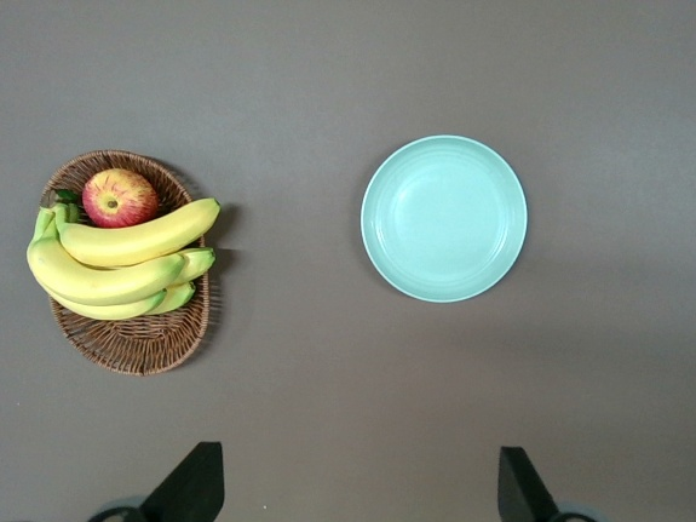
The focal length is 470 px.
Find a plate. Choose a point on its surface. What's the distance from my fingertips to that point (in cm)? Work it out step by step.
Where the fingertips would meet: at (361, 473), depth ≈ 16.4 cm
Plate: at (444, 206), depth ≈ 58.0 cm
Forward = object depth - fingertip depth = 58.0 - 16.4 = 41.6 cm
Right of the fingertips ≈ 7.7 cm
Down from the fingertips ≈ -17.3 cm
Straight-line distance = √(forward² + right² + down²) = √(41.6² + 7.7² + (-17.3)²) = 45.7 cm
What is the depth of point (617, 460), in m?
0.650
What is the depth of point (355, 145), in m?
0.572
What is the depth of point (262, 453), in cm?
66.2
